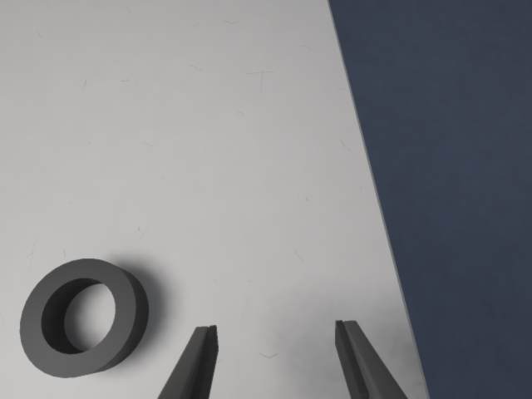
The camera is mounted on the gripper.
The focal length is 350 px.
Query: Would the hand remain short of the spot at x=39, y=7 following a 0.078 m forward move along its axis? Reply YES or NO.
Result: YES
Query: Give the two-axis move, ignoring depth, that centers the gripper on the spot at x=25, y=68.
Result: left 0.159 m; up 0.101 m
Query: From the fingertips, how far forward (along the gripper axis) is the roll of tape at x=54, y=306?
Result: approximately 0.039 m
